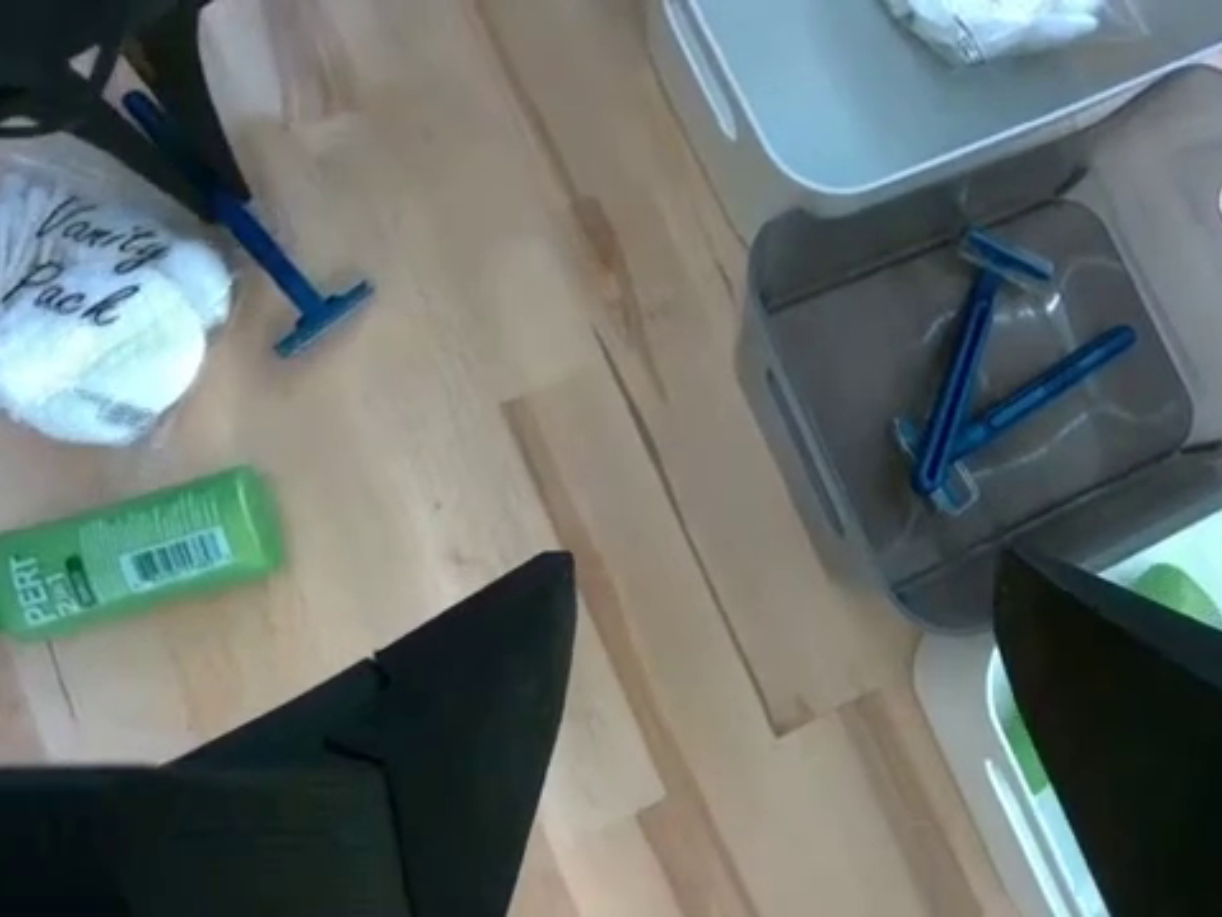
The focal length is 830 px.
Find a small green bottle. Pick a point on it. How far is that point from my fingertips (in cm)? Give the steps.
Where the fingertips would meet: at (804, 597), depth: about 10.9 cm
Small green bottle: at (70, 574), depth: about 25.3 cm
Forward = object depth - fingertip depth = 25.3 - 10.9 = 14.4 cm
Right of the fingertips: about -21.2 cm
Down from the fingertips: about 1.8 cm
Straight-line distance = sqrt(forward^2 + right^2 + down^2) = sqrt(14.4^2 + (-21.2)^2 + 1.8^2) = 25.7 cm
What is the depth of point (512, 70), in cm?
33.0
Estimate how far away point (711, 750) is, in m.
0.300
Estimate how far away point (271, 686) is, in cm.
28.1
